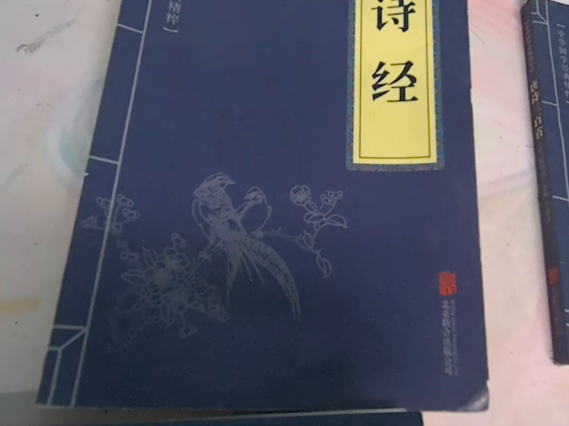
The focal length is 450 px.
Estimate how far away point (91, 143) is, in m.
0.151
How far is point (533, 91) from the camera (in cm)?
22.3
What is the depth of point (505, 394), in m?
0.173
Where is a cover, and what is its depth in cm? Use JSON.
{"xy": [275, 273], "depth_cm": 14.6}
